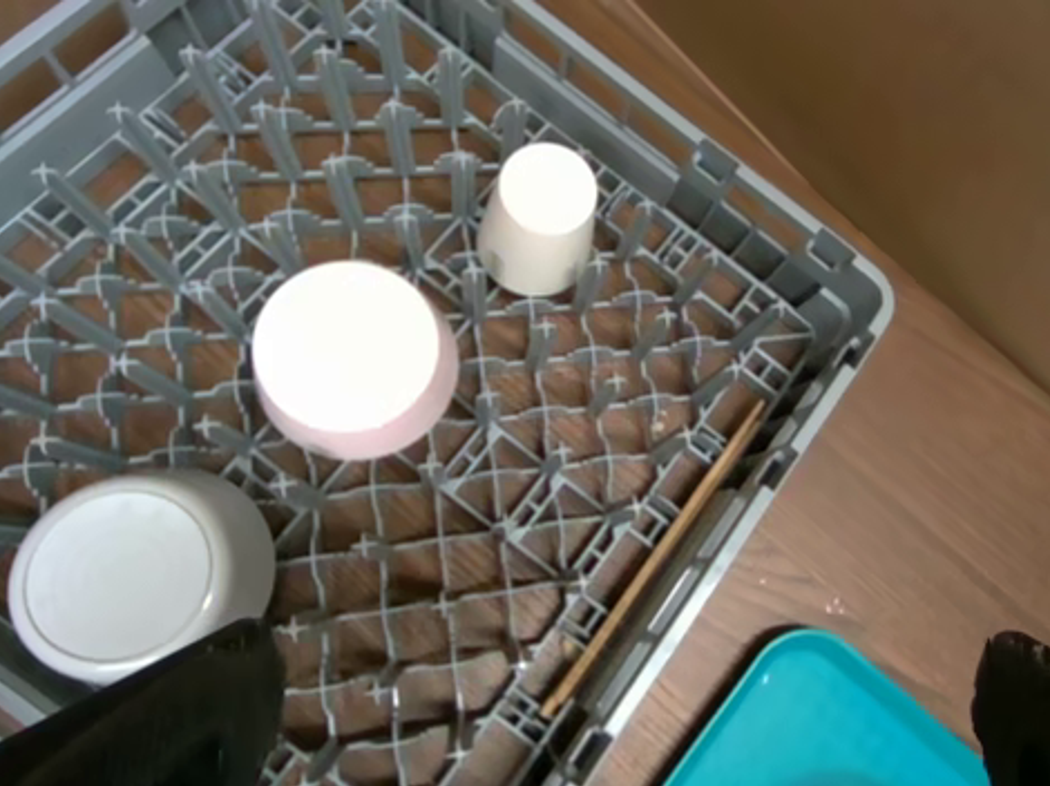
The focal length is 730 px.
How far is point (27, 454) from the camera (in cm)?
42.3
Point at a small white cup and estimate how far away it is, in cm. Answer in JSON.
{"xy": [537, 215], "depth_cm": 41.8}
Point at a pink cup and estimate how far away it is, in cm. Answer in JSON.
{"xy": [351, 360], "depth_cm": 39.8}
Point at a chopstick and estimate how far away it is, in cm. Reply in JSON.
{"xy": [653, 561], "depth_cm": 47.9}
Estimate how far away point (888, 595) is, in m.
0.53
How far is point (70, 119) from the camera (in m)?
0.44
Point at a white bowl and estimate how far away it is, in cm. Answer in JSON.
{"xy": [141, 579], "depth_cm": 35.0}
